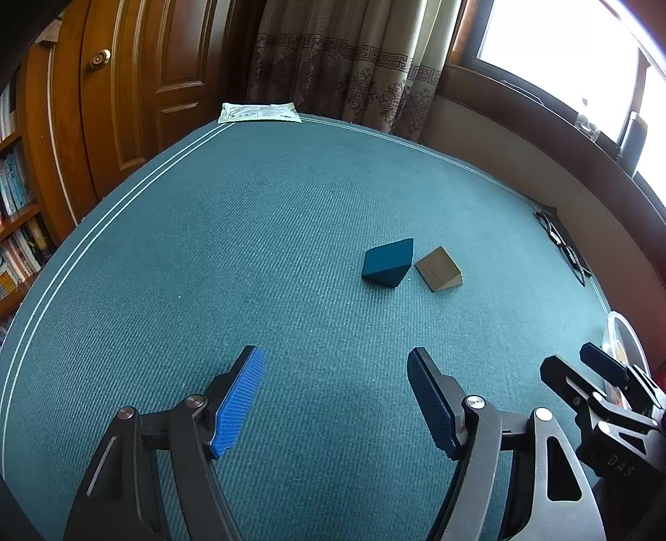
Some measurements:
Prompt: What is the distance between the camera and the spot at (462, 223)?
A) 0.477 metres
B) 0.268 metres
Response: B) 0.268 metres

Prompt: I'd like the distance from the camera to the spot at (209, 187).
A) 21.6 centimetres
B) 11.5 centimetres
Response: A) 21.6 centimetres

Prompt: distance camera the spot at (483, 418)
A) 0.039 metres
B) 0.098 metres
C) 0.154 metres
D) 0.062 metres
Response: D) 0.062 metres

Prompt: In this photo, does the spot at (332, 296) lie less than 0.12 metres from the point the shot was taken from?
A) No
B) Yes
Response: A) No

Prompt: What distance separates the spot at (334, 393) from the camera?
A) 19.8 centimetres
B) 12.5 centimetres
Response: B) 12.5 centimetres

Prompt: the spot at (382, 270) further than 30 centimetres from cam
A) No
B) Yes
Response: A) No

